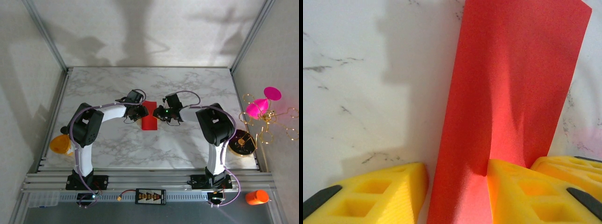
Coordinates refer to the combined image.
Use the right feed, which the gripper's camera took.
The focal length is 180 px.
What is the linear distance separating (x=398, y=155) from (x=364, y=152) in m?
0.014

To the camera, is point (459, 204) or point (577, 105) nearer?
point (459, 204)

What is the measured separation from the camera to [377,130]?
0.244 ft

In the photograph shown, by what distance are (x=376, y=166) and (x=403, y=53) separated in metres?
0.049

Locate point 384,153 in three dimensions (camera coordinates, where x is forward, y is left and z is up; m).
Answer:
(0.078, 0.029, -0.018)

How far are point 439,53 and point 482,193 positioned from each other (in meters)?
0.080

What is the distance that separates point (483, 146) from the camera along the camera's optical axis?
0.310ft

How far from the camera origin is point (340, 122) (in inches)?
2.66

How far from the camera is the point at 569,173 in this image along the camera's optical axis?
98 mm

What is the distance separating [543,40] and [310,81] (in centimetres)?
10.7

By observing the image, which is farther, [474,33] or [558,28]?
[558,28]

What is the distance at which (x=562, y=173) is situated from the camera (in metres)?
0.100

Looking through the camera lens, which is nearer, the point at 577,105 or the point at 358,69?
the point at 358,69

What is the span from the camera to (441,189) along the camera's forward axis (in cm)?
9.1

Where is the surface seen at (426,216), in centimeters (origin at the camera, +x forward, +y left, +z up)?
(9.8, 1.4, -5.7)

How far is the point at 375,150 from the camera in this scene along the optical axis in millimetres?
76

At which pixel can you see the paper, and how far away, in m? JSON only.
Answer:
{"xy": [513, 70], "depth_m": 0.092}

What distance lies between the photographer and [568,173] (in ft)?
0.322
